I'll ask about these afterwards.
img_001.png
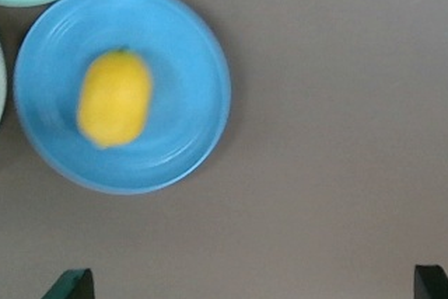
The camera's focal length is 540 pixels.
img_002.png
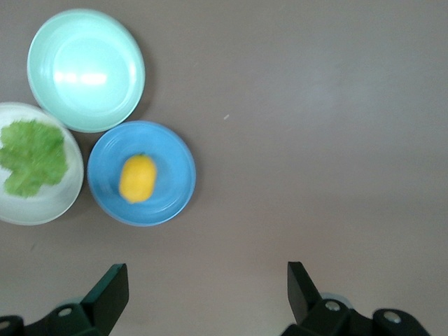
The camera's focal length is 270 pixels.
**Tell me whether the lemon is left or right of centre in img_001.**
Left

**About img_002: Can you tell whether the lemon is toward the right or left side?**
Left

